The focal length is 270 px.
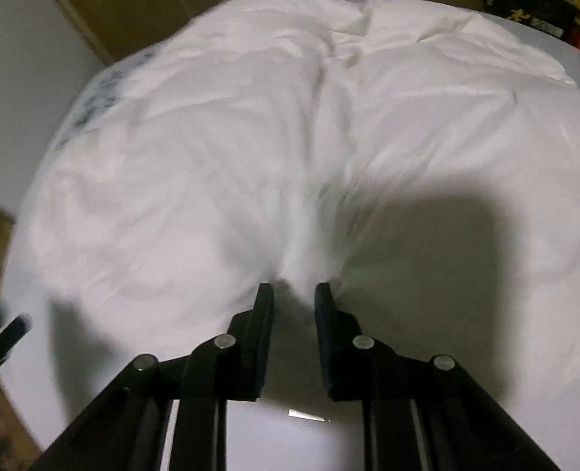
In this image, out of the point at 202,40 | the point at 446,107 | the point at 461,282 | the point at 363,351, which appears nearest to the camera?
the point at 363,351

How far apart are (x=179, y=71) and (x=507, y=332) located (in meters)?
0.370

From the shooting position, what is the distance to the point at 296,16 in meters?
0.216

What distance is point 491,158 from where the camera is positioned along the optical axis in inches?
5.00

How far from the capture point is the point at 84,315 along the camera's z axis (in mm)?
167

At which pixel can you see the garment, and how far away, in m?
[218,146], 0.182 m

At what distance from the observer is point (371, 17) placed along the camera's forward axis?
0.667 ft

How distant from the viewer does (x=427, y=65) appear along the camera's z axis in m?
0.167

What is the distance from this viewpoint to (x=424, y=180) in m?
0.138

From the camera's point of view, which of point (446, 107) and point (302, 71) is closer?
point (446, 107)

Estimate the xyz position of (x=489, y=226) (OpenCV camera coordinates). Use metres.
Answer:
(0.112, -0.004, 0.120)

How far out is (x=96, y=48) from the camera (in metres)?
0.479

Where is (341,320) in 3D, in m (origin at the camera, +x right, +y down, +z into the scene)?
(0.019, 0.032, 0.097)

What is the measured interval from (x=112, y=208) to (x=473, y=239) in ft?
0.879

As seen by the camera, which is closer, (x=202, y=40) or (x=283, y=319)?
(x=283, y=319)

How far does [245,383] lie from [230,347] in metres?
0.015

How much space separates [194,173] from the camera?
0.594ft

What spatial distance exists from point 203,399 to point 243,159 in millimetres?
147
